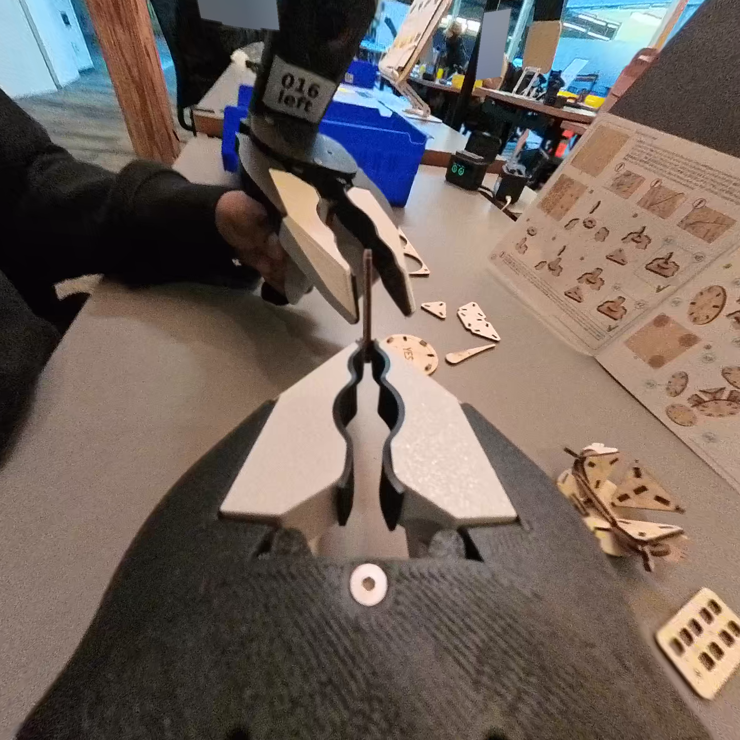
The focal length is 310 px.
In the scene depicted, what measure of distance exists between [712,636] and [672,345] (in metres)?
0.207

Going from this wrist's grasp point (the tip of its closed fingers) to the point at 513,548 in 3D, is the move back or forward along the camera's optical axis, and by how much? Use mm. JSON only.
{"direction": "back", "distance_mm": 94}

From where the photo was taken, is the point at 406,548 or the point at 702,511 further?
the point at 702,511

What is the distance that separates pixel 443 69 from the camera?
12.404ft

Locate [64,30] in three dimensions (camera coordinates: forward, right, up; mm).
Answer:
(3529, -3471, 3861)

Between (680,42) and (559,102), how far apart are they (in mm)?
2404

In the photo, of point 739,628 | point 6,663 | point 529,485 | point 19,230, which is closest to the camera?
point 529,485

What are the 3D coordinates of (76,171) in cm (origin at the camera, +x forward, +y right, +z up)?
(26.8, -25.3, 17.1)

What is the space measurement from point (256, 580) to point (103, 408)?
0.212 meters

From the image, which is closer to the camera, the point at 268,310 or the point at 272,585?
the point at 272,585

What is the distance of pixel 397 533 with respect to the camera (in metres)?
0.172

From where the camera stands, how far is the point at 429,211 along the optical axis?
1.782 ft

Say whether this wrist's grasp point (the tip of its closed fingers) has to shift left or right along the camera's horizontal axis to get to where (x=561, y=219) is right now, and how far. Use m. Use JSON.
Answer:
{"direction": "right", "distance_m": 0.209}

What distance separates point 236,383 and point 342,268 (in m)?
0.126

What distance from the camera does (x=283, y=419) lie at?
0.288ft

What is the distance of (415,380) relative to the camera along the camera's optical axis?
10.5cm

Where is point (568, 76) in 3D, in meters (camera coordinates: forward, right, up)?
(4.042, 2.581, 3.821)

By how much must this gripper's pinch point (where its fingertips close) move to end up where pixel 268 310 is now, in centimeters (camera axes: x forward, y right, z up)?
(13.7, -9.5, 4.1)

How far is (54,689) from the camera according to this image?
0.140 ft

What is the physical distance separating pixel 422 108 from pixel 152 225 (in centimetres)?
125.9

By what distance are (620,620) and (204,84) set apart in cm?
241.9

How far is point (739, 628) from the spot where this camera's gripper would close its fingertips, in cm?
24.4

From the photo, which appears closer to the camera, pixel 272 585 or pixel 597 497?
pixel 272 585

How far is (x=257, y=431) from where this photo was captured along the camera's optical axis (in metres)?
0.084

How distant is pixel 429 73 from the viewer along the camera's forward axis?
376.3 centimetres

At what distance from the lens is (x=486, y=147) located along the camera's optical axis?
652mm

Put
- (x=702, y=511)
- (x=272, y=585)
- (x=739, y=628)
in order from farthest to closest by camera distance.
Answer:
(x=702, y=511) → (x=739, y=628) → (x=272, y=585)
